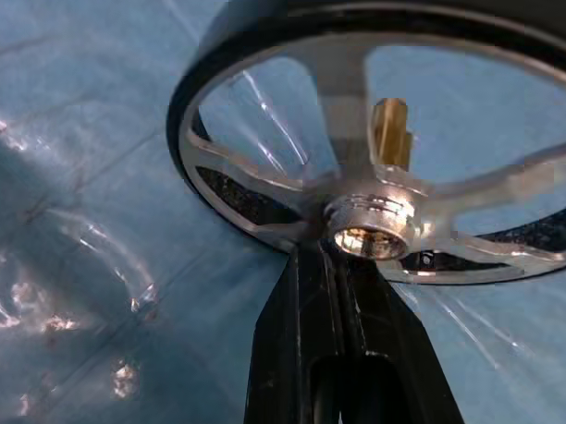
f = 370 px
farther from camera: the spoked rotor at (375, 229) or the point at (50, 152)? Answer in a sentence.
Of the pair the spoked rotor at (375, 229) and the point at (50, 152), the one farther out is the point at (50, 152).
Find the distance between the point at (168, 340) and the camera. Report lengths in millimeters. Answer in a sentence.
Looking through the camera, the point at (168, 340) is about 87 mm away.
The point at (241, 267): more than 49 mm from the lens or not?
Yes.
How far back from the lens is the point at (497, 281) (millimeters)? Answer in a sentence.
The point at (497, 281) has a depth from the camera of 90 mm.
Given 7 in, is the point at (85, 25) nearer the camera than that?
Yes.
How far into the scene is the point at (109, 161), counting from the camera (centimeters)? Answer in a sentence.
The point at (109, 161) is at a depth of 9.6 cm.
